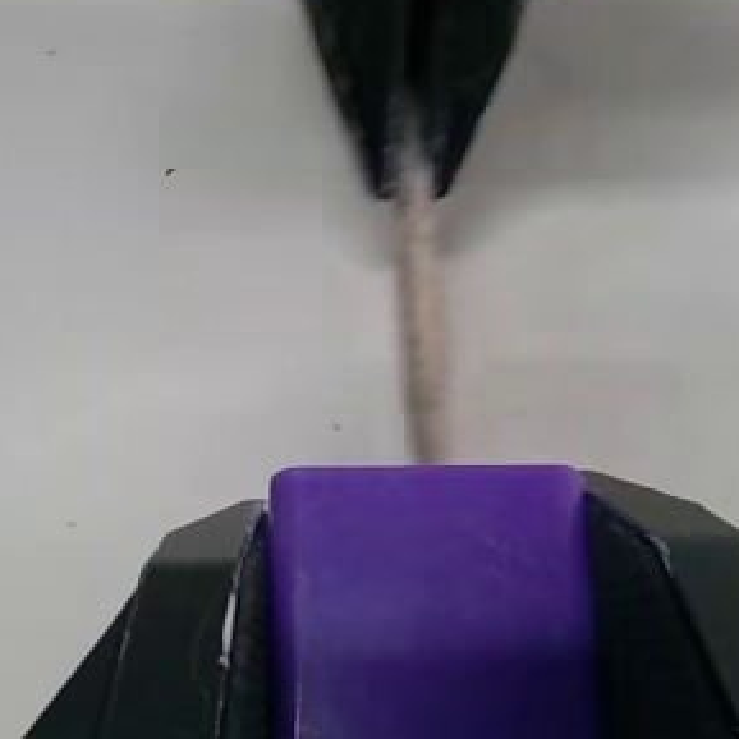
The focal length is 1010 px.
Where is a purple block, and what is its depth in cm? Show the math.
Pixel: (433, 597)
Edge pixels: (272, 634), (595, 631)
Apparent span = sqrt((595 - 272)**2 + (634 - 631)**2) = 323 px
Actual span ~ 2.6 cm
Depth = focal length * actual span / apparent span = 1010 * 2.6 / 323 = 8.1 cm
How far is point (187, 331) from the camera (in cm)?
12.6
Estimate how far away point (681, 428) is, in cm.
11.8
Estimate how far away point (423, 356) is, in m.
0.12
